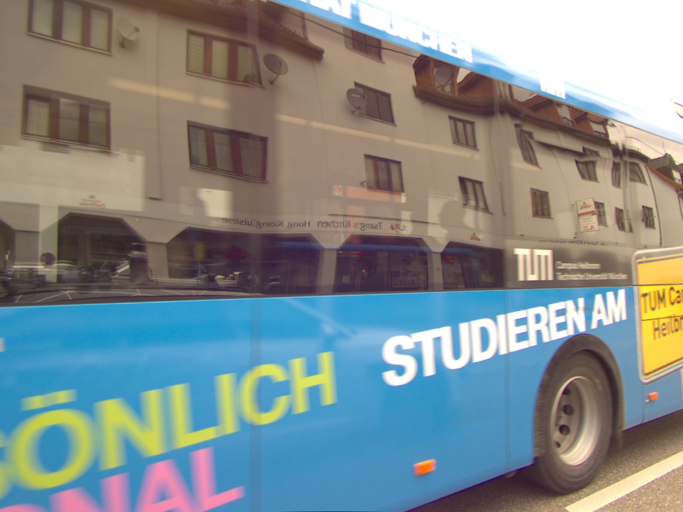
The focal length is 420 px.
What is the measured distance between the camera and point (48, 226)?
143cm

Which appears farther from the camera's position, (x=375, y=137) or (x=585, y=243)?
(x=585, y=243)

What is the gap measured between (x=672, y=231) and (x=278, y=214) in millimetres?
3714

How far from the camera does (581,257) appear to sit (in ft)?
10.0

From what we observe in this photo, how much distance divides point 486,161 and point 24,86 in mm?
4826

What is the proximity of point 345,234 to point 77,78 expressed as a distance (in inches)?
79.4

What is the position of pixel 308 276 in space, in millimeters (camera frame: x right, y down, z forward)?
(-242, 141, 3044)

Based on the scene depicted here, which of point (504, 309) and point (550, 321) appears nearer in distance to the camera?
point (504, 309)

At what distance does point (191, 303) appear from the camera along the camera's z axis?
13.1 feet

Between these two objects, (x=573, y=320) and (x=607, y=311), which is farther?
(x=607, y=311)

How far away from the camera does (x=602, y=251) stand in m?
3.19

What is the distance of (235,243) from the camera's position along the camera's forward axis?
4.08 metres

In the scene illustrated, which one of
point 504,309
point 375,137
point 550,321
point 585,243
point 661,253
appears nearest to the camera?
point 375,137

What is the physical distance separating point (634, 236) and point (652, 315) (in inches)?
46.1

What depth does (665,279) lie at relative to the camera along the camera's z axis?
3.60 metres

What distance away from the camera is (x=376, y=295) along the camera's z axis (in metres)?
2.05

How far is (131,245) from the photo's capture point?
2.20 metres

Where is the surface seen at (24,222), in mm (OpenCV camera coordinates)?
(-1006, -102, 1314)

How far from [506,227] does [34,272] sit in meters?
3.51

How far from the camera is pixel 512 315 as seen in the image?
102 inches

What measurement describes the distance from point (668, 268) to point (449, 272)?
2.10m

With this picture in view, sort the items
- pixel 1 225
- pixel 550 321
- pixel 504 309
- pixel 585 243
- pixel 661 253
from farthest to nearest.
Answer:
pixel 661 253
pixel 585 243
pixel 550 321
pixel 504 309
pixel 1 225

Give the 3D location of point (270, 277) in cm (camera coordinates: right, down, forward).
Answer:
(-46, 13, 268)
